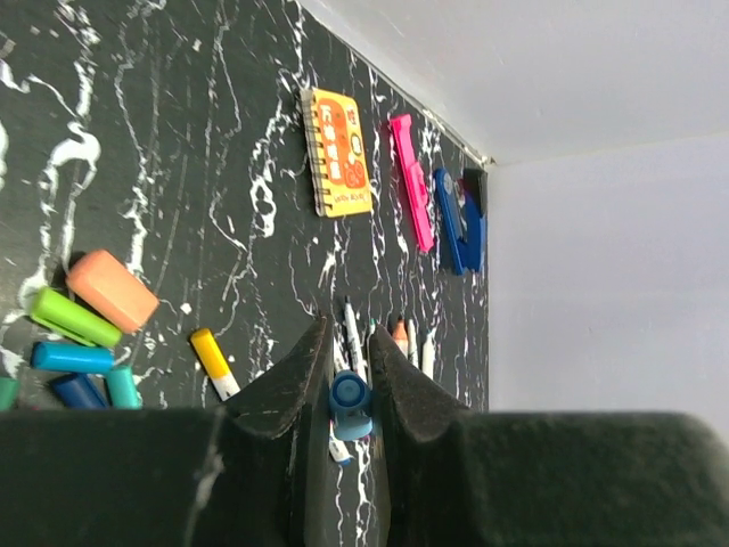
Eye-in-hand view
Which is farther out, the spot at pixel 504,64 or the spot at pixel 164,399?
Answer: I think the spot at pixel 504,64.
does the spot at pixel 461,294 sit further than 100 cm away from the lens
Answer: No
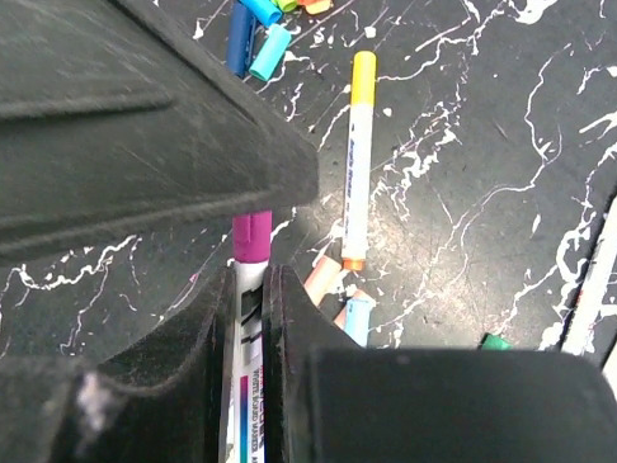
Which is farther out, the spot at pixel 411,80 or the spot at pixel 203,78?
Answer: I think the spot at pixel 411,80.
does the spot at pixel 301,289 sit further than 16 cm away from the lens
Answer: No
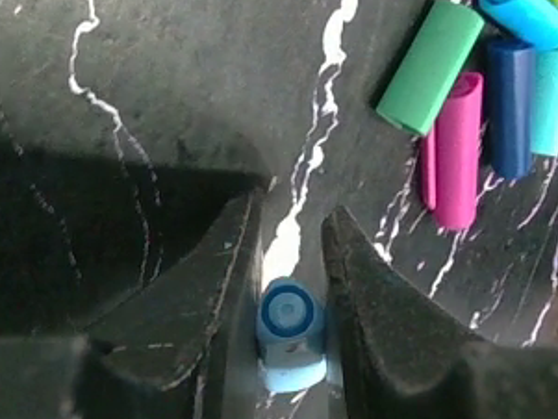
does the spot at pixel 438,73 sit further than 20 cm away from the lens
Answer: No
